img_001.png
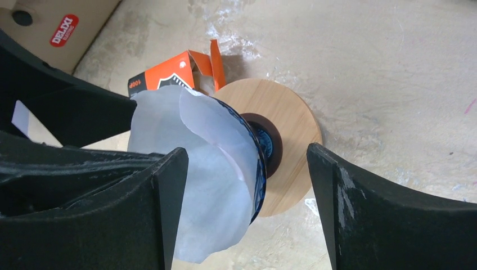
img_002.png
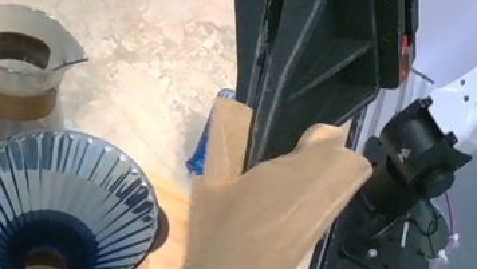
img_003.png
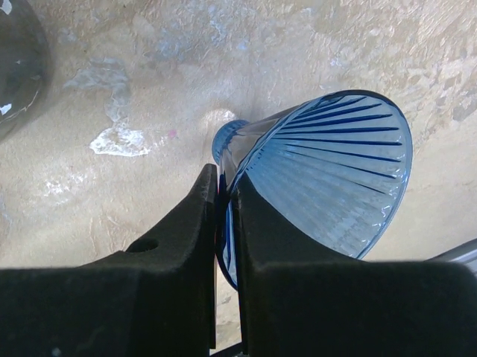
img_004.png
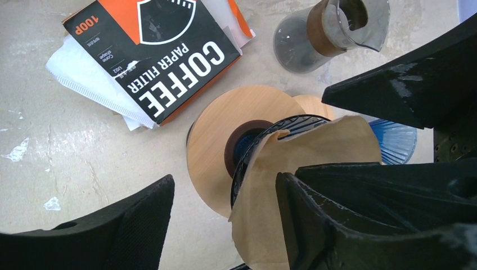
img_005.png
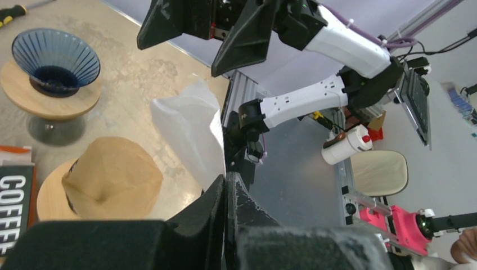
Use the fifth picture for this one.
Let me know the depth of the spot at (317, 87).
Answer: approximately 542 mm
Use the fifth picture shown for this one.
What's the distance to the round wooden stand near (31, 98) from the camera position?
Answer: approximately 333 mm
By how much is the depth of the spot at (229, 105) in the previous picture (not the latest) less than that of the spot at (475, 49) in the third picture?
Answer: 36 mm
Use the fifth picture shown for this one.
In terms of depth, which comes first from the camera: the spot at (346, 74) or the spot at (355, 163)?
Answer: the spot at (346, 74)
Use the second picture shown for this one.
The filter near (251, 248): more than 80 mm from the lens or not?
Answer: yes
